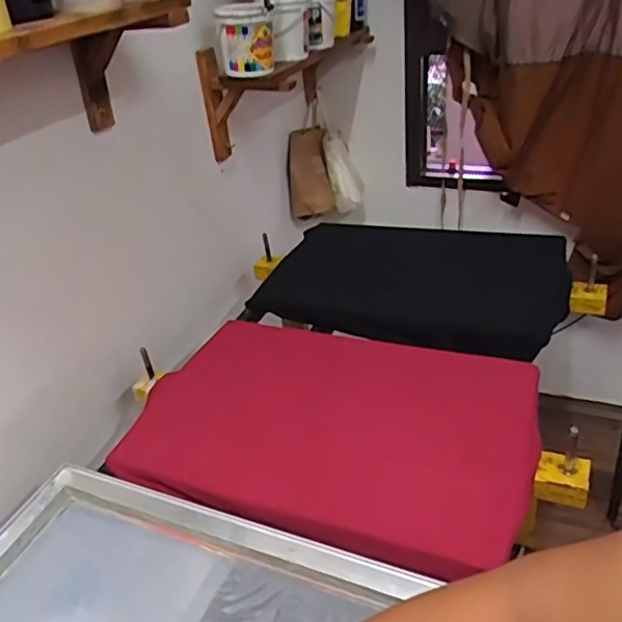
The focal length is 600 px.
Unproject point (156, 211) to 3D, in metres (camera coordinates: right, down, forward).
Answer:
(-0.360, -0.232, 1.386)

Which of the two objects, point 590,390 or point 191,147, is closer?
point 191,147

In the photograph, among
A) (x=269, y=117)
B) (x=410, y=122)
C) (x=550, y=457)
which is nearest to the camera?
(x=550, y=457)

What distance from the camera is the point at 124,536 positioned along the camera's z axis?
809 millimetres

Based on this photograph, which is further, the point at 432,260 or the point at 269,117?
the point at 269,117

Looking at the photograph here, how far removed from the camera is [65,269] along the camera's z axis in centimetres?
134.9

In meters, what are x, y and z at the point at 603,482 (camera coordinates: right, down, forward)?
(0.867, 0.507, 1.802)

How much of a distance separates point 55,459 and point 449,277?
0.953 meters

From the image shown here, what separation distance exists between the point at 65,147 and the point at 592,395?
1.818 m

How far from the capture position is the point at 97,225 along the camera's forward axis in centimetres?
135.7

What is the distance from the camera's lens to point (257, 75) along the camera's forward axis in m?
1.237

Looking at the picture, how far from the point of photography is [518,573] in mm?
373

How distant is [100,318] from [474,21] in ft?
3.754

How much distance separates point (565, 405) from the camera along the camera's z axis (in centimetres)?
210.9

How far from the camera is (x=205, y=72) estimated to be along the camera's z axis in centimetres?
131.4

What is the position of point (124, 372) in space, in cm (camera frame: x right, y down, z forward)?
(-45.7, 15.0, 145.8)

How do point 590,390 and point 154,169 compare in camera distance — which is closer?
point 154,169

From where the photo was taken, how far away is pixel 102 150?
124.6 cm

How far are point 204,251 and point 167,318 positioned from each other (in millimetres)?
189

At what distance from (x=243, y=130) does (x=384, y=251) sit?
0.470 meters

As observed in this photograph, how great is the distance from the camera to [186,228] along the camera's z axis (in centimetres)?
142.5

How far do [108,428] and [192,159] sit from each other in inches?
26.32

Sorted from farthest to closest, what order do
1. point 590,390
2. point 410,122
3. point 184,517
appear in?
point 590,390 → point 410,122 → point 184,517
